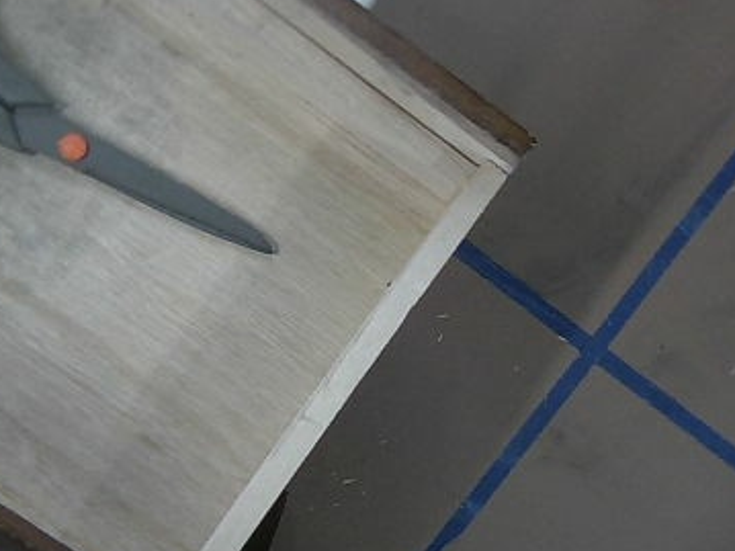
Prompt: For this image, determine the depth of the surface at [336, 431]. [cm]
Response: 48.7

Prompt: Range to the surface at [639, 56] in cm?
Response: 48.1

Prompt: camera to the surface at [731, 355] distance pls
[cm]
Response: 48.4

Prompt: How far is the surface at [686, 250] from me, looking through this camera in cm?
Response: 48.3

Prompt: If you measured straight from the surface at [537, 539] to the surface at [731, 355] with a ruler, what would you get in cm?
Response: 14.1

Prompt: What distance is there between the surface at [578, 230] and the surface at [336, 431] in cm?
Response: 16.1

